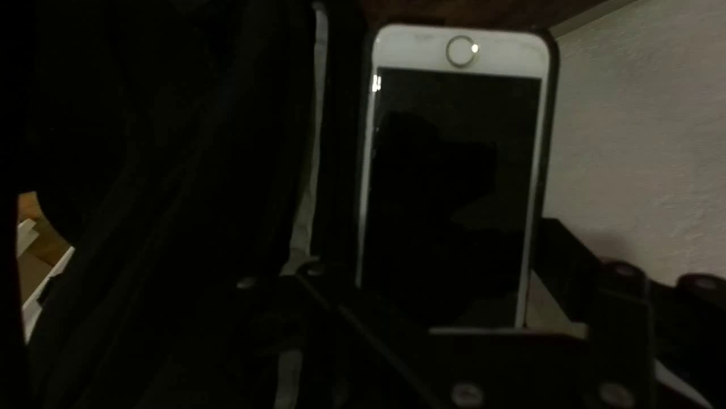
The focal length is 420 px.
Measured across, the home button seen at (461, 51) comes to 1.1 centimeters.
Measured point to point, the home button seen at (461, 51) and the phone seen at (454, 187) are 4.6 centimeters apart.
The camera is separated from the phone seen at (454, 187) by 15.0 centimeters.
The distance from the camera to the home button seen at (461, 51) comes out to 14.0 centimeters.
